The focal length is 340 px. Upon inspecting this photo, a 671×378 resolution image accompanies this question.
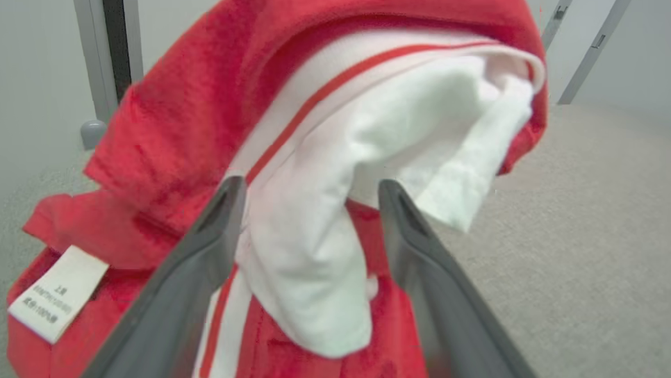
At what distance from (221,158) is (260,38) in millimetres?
46

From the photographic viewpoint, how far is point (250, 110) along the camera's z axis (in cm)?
11.7

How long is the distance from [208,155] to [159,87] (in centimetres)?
2.8

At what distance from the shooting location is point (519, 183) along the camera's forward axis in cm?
34.3

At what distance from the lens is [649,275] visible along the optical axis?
0.27m

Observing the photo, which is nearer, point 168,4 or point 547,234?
point 547,234

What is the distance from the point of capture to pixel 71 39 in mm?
424

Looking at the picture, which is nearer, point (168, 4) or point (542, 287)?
point (542, 287)

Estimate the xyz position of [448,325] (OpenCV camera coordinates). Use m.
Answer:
(0.021, 0.026, 0.067)

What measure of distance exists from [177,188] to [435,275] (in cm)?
9.2

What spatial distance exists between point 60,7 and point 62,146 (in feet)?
0.70

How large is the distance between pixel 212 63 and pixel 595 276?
0.962 ft

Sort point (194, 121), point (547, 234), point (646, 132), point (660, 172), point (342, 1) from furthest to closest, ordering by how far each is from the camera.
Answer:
point (646, 132)
point (660, 172)
point (547, 234)
point (194, 121)
point (342, 1)

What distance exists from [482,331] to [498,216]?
0.25 m

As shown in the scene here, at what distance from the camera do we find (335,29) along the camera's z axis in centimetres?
10.2

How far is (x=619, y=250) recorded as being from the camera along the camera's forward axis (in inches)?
11.42

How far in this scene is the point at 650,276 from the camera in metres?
0.27

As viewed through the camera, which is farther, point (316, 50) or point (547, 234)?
point (547, 234)

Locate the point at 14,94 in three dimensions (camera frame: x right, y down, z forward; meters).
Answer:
(-0.443, -0.130, 0.424)

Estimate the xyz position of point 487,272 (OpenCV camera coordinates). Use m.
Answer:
(0.102, 0.056, 0.238)

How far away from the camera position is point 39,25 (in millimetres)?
395

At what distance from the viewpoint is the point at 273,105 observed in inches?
4.48

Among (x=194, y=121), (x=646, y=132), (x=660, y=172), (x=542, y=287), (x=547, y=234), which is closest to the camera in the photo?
(x=194, y=121)
